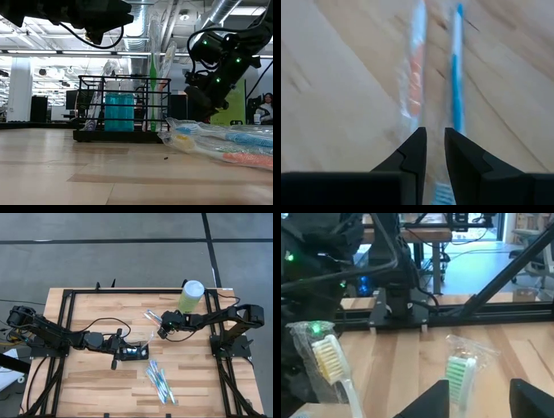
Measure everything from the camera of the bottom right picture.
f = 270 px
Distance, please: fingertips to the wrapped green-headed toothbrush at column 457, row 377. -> 4.1 centimetres.
